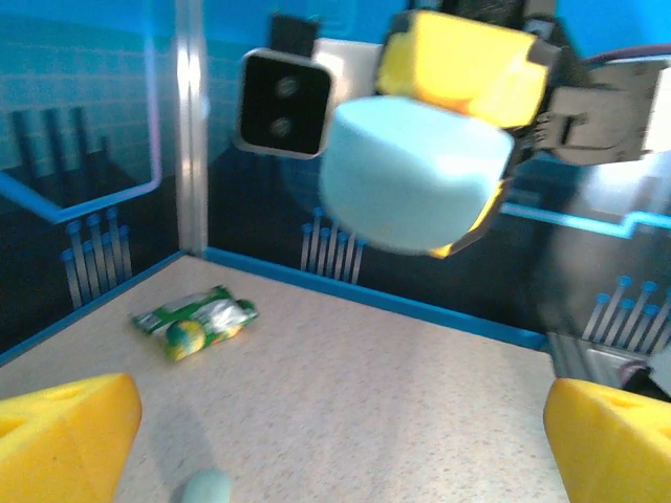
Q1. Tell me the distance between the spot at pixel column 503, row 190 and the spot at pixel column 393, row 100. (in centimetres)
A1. The straight-line distance between the spot at pixel column 503, row 190 and the spot at pixel column 393, row 100 is 7.8 cm.

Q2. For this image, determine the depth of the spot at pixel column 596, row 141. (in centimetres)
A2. The range from the camera to the spot at pixel column 596, row 141 is 23.4 cm.

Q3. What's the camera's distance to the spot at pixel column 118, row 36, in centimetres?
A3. The depth of the spot at pixel column 118, row 36 is 60.8 cm.

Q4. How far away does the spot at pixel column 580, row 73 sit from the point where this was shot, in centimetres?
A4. The range from the camera to the spot at pixel column 580, row 73 is 21.8 cm.

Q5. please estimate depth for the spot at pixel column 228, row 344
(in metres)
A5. The depth of the spot at pixel column 228, row 344 is 0.601 m.

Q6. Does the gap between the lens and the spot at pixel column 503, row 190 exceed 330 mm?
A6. no

